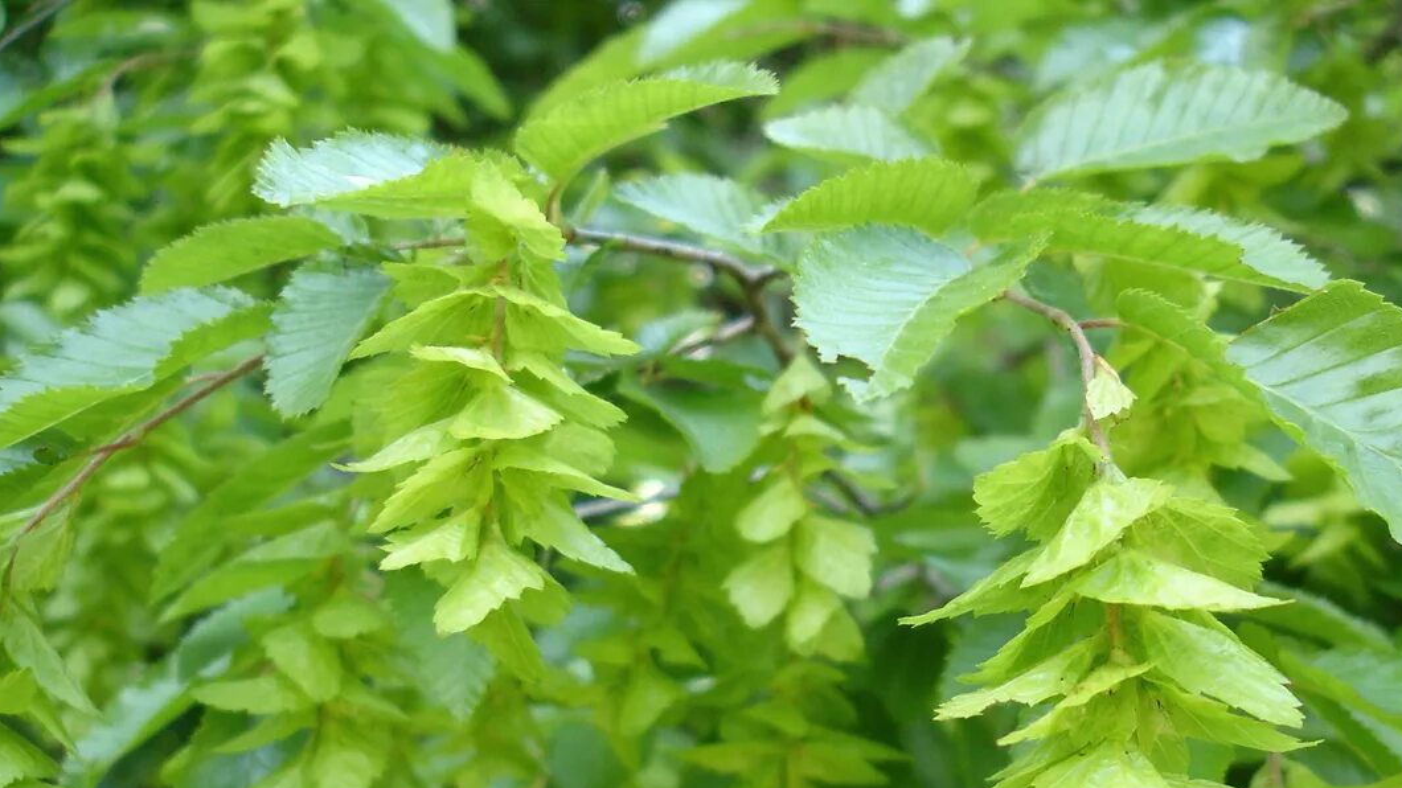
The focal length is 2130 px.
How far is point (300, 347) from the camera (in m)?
0.348
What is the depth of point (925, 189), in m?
0.344
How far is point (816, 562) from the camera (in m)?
0.360
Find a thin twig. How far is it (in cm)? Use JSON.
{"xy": [126, 446], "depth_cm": 36.3}
